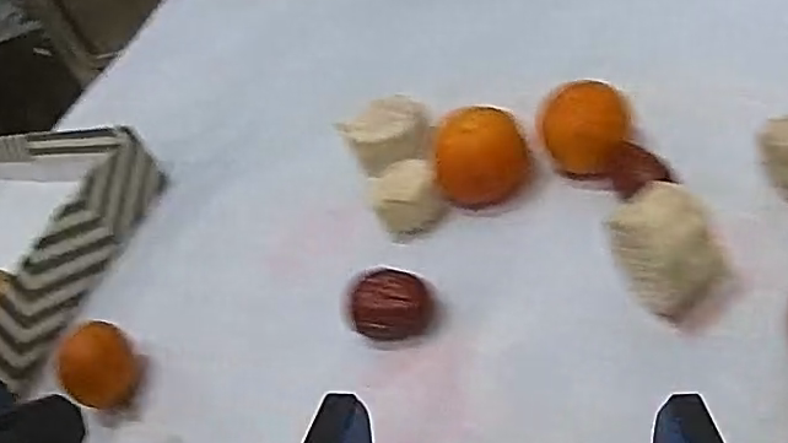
[INFO] the date at pixel (390, 304) span across (centimeters): 3
[INFO] sensor-to-date at pixel (390, 304) distance (centimeters): 22
